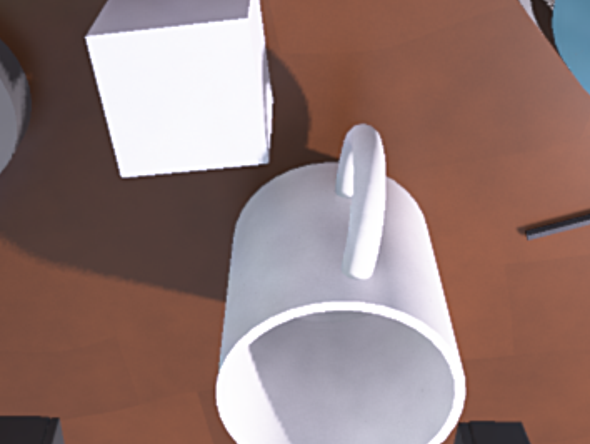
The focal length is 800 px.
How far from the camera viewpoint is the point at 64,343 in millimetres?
367

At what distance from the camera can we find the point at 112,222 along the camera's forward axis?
33.0 cm

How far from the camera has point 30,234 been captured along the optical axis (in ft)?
1.095

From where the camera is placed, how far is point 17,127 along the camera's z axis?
28.6 centimetres

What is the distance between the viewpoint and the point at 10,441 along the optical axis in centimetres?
13.1

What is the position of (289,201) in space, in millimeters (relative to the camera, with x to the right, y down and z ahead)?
(-2, -8, 298)

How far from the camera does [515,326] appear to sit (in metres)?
0.361

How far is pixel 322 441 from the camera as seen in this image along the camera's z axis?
299 millimetres

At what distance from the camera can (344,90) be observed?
0.977 ft
